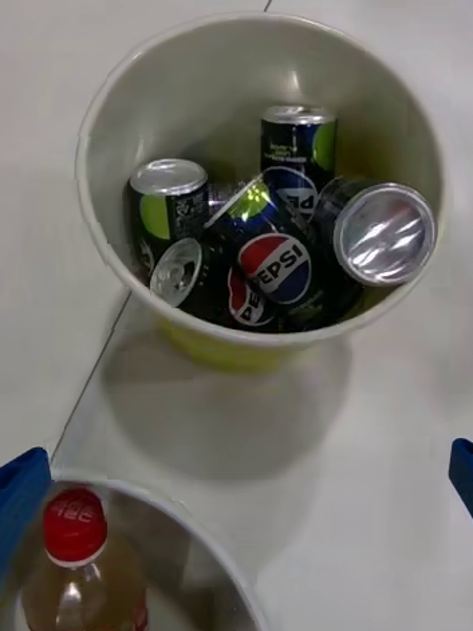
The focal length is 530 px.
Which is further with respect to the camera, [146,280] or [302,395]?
[302,395]

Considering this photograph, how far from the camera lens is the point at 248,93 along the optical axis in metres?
0.37

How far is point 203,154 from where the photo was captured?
1.345ft

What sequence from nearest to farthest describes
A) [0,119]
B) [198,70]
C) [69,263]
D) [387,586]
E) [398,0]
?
1. [198,70]
2. [387,586]
3. [69,263]
4. [0,119]
5. [398,0]

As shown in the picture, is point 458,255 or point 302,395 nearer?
point 302,395

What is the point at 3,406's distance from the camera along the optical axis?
1.525 ft

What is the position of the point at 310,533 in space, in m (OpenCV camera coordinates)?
(0.063, 0.187, 0.449)

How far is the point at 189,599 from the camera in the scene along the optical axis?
0.42 metres

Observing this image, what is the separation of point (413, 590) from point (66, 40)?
644mm

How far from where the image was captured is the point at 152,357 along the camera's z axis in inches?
19.06

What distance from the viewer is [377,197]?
260 millimetres

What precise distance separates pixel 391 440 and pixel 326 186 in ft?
0.82

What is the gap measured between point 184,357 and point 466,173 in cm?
36.4

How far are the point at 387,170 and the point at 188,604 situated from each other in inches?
14.44

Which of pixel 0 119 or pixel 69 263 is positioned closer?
pixel 69 263

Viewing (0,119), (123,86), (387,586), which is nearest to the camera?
(123,86)

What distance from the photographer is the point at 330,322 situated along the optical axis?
35.1cm

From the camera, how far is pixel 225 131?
0.40 metres

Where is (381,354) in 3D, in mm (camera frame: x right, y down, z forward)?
(138, 37, 498)

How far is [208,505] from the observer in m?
0.45

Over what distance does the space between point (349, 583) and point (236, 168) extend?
35.8 centimetres

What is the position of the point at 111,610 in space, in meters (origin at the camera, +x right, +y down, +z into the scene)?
(-0.069, 0.164, 0.295)

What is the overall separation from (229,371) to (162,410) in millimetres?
69
